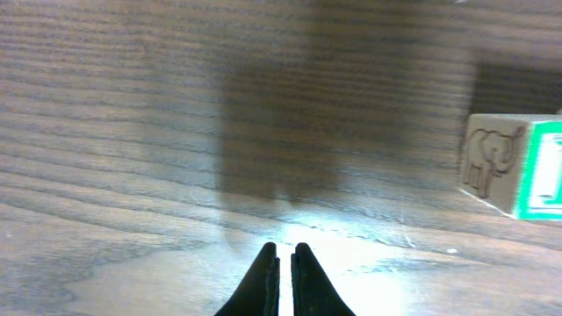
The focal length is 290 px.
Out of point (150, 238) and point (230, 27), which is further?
point (150, 238)

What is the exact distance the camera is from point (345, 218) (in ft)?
0.378

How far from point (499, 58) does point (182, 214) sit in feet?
0.438

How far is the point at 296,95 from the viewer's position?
0.348ft

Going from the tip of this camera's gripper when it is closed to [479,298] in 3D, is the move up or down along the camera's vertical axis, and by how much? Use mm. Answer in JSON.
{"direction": "down", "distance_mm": 26}

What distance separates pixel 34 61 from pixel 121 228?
7.4cm

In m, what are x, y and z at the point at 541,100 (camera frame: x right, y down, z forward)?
(0.093, -0.021, 0.101)

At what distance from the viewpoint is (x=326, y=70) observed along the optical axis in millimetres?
104

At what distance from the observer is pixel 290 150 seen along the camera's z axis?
0.363 ft

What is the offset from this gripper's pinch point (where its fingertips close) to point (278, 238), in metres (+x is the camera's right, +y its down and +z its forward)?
(-0.001, 0.000, 0.024)

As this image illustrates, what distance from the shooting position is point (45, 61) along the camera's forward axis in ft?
0.357

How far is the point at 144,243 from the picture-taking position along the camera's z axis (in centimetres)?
12.3

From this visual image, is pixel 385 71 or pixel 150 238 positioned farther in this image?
pixel 150 238

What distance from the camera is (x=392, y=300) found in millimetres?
122

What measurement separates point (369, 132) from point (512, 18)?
0.060 meters

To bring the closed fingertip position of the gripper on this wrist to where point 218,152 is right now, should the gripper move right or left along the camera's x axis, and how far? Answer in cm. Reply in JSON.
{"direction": "left", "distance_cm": 2.5}

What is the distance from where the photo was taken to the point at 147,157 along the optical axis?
0.377 feet

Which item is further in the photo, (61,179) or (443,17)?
(61,179)

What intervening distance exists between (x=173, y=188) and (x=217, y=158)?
0.91 inches

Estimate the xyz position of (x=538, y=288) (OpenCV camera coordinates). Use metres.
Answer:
(0.106, 0.054, 0.117)

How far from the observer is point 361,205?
11.4 cm

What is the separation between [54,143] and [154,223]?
0.052 meters

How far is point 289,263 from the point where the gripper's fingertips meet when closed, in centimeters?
2.9

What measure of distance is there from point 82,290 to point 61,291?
0.035ft

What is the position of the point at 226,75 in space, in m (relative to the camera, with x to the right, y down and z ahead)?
(-0.021, -0.031, 0.106)
